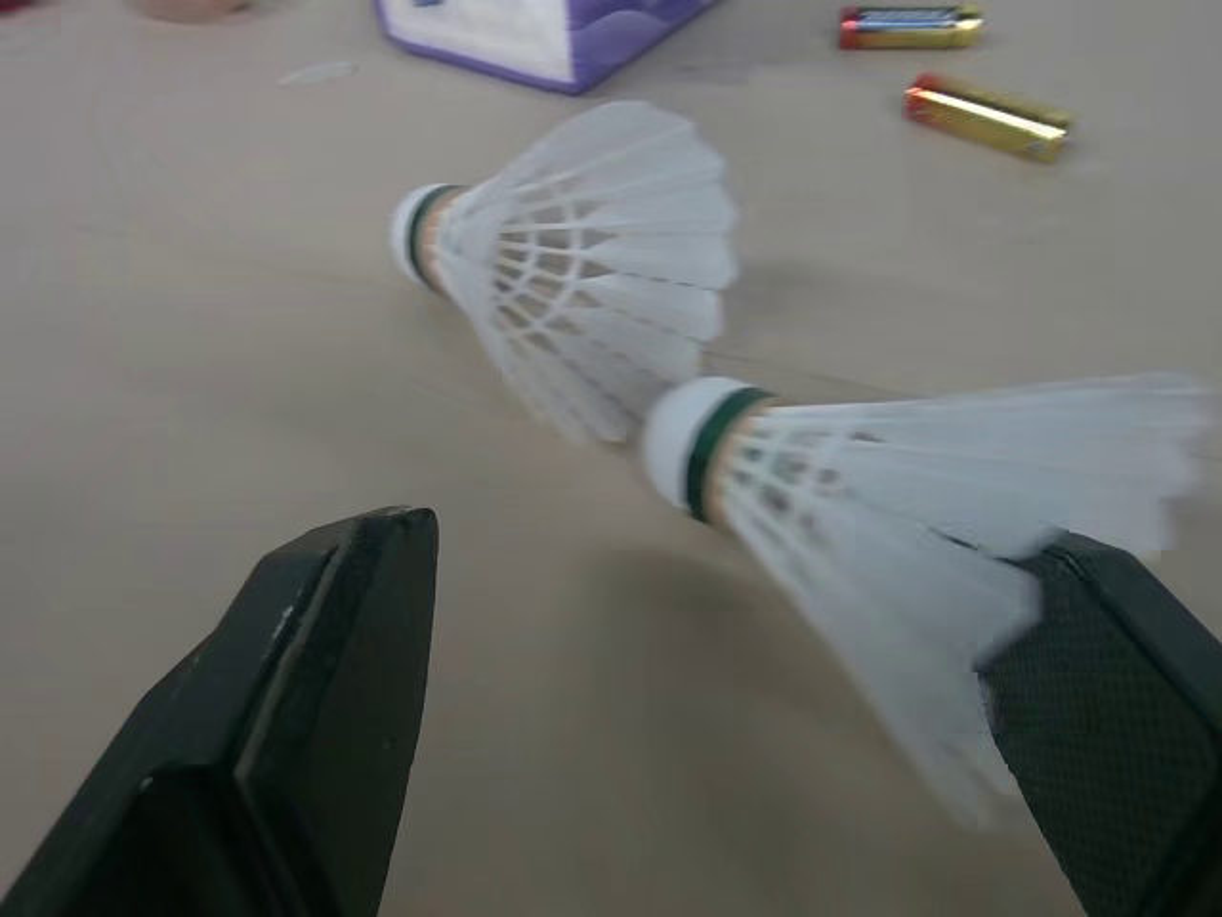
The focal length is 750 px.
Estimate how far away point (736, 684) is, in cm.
11.0
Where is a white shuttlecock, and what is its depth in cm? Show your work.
Position in the image: (587, 258)
Endpoints: (485, 346), (706, 146)
Size in the image = √((706 − 485)² + (346 − 146)²) = 298 px
Real size ≈ 6.1 cm
Distance = focal length × real size / size in the image = 750 × 6.1 / 298 = 15.4 cm
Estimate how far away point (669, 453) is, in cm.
12.5
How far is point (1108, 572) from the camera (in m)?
0.074
